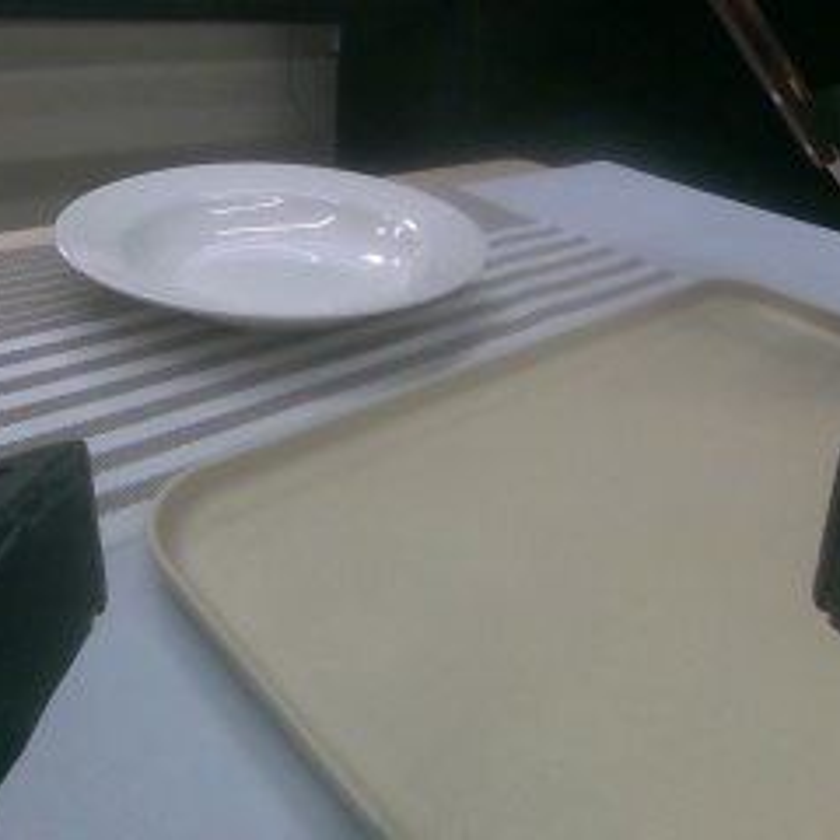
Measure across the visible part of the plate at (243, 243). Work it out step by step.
Real size ≈ 20.4 cm
Opposite edges: (57, 246), (484, 246)
Size in pixels = 484 − 57 = 427 px
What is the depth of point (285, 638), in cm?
20.7
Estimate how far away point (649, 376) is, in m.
0.351
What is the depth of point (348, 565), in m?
0.232
